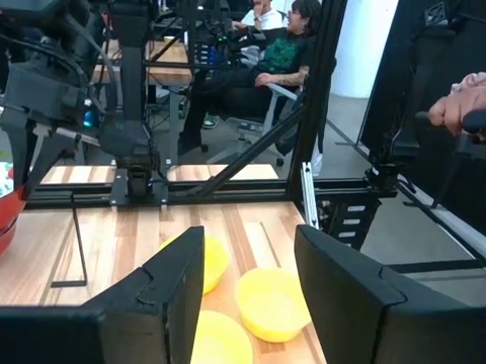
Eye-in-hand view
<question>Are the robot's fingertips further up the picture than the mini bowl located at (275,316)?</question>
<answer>Yes.</answer>
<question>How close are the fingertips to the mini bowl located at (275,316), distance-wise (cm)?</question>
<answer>About 43.8 cm straight-line.</answer>
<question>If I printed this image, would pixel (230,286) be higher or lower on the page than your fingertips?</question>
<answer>Pixel (230,286) is lower in the image.</answer>
